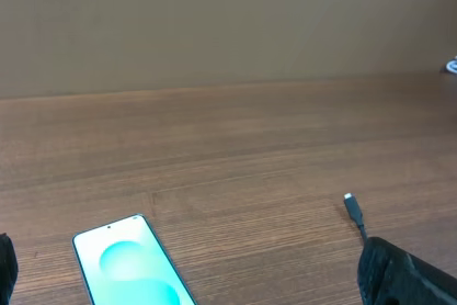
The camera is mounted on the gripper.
Figure out the three-component gripper-frame offset to the phone.
(a) left by 4.2 centimeters, up by 16.2 centimeters, forward by 12.0 centimeters
(b) right by 4.2 centimeters, up by 16.2 centimeters, forward by 12.0 centimeters
(c) right by 4.2 centimeters, down by 16.2 centimeters, forward by 12.0 centimeters
(d) left by 4.2 centimeters, down by 16.2 centimeters, forward by 12.0 centimeters
d
